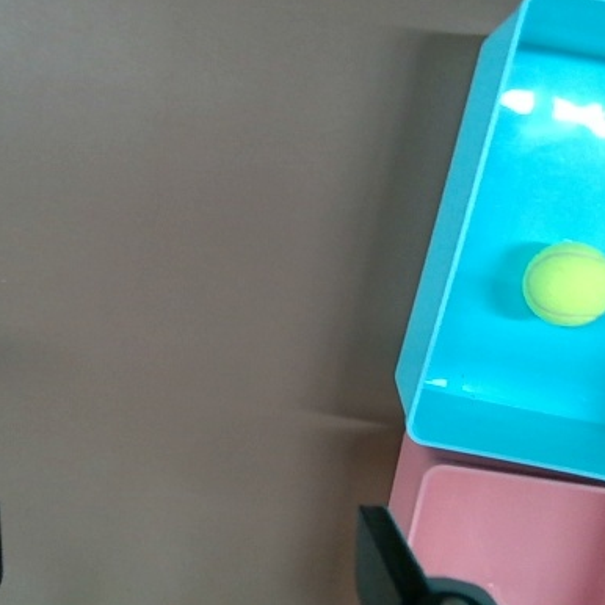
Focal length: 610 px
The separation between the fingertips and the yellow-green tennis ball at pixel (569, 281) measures 16.1 inches.
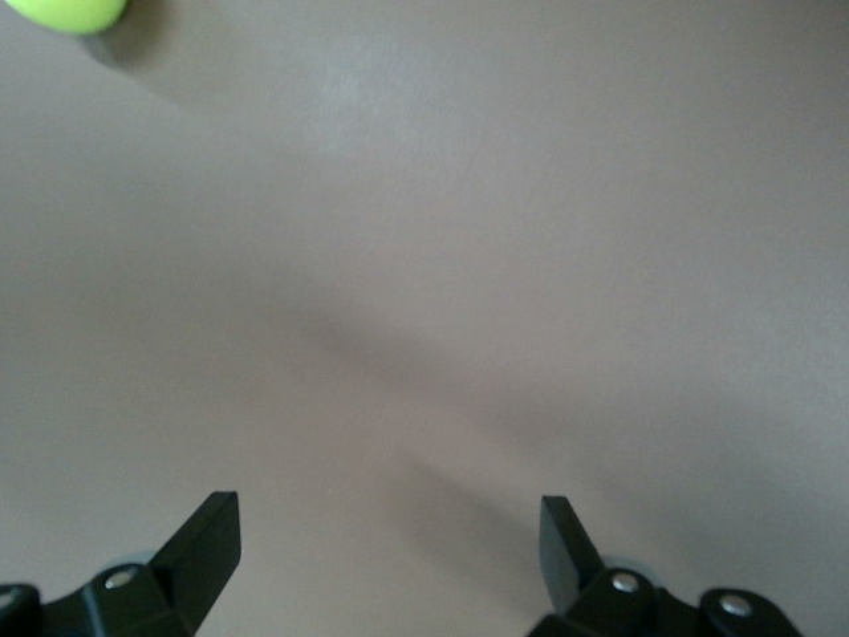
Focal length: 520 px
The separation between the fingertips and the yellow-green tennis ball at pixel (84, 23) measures 11.7 inches.
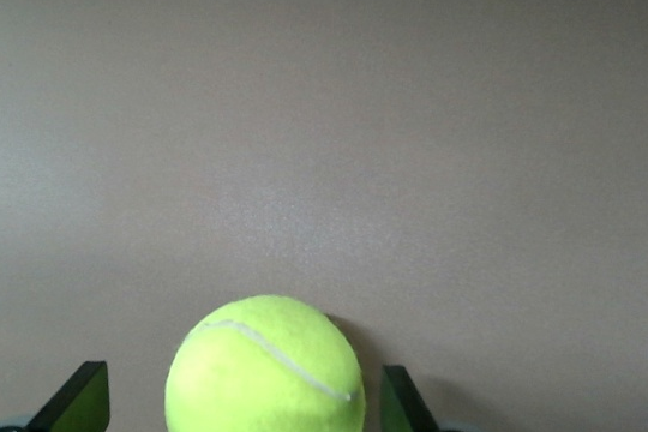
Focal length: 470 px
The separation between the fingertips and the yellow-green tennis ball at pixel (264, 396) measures 0.9 inches.
